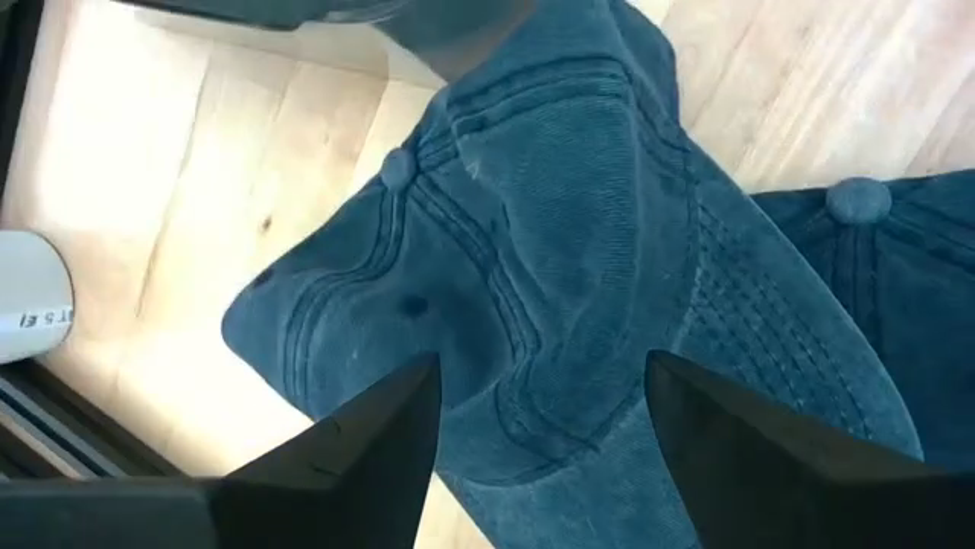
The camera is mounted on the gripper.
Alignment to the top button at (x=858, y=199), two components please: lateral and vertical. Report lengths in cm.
Right by 10.7 cm, up by 2.6 cm

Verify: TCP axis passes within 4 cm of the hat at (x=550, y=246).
Yes

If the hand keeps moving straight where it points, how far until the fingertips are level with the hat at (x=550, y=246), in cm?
Approx. 3.6 cm

